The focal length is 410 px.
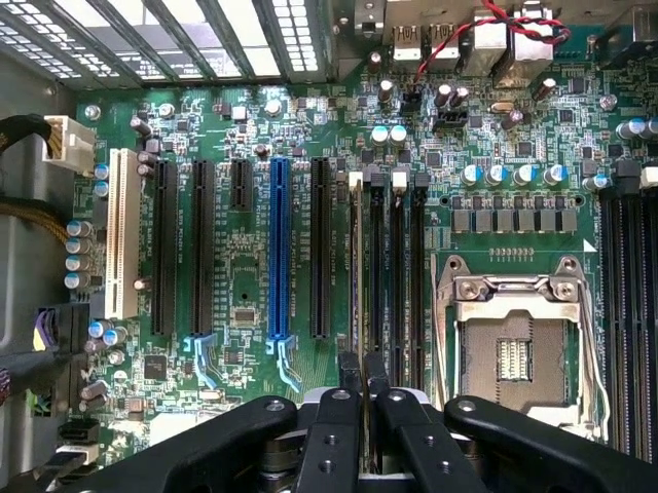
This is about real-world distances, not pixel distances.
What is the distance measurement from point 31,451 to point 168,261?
0.12 metres

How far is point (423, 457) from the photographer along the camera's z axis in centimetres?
8.0

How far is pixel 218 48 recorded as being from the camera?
0.601 ft

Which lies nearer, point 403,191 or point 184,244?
point 403,191

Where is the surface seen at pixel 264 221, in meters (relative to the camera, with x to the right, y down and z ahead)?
(-0.033, -0.016, 0.212)

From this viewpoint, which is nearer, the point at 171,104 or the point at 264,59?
the point at 264,59

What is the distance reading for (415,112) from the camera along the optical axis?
0.684 feet

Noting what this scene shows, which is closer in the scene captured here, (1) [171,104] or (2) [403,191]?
(2) [403,191]

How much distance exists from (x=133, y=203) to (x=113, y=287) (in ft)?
0.14

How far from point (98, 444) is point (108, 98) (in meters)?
0.19

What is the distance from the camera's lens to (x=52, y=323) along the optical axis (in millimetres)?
189

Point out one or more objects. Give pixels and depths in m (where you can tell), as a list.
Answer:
- ram (357, 267)
- motherboard (248, 267): 0.211 m

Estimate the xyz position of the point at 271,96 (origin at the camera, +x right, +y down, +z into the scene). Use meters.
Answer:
(-0.030, -0.083, 0.215)

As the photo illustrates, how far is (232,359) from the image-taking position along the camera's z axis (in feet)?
0.69

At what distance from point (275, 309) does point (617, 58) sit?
207 mm

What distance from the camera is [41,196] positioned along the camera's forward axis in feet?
0.68

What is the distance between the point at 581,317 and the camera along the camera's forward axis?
0.19 m

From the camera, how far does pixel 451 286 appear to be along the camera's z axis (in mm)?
201
